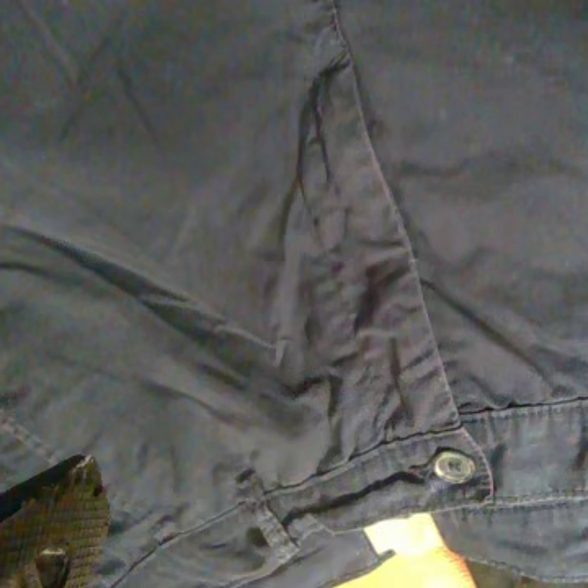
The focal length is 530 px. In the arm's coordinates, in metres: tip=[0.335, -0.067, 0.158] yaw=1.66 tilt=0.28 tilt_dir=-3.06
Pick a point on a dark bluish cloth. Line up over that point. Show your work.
Dark bluish cloth: at (222, 268)
Where the gripper would land: (353, 312)
Gap right in the image ≈ -0.063 m
Gap up in the image ≈ 0.022 m
Image right, in the arm's axes = (cos(yaw), sin(yaw)) = (cos(1.66), sin(1.66)) = (-0.089, 0.996)
Image up, in the arm's axes = (-sin(yaw), cos(yaw)) = (-0.996, -0.089)
Move = gap right · image right + gap up · image up = -0.063 · (-0.089, 0.996) + 0.022 · (-0.996, -0.089) = (-0.016, -0.065) m
Goal = tip + move = (0.335, -0.067) + (-0.016, -0.065) = (0.319, -0.132) m
Length of the move = √((-0.016)² + (-0.065)²) = 0.067 m
Lined up to begin with (within 0.02 m)? 0.067 ≥ 0.02, so no
